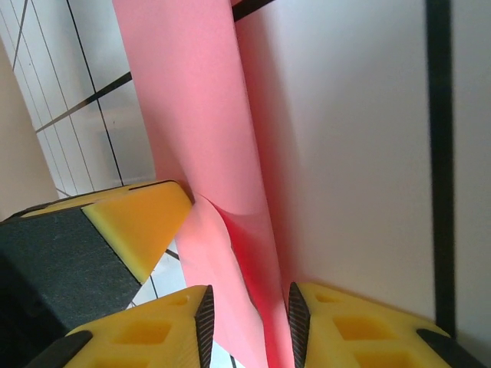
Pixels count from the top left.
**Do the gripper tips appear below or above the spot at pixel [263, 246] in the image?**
below

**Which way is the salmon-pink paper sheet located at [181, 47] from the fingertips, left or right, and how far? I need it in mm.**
24 millimetres to the left

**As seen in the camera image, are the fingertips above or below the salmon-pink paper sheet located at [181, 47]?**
below

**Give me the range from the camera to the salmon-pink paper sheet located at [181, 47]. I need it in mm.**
104 millimetres

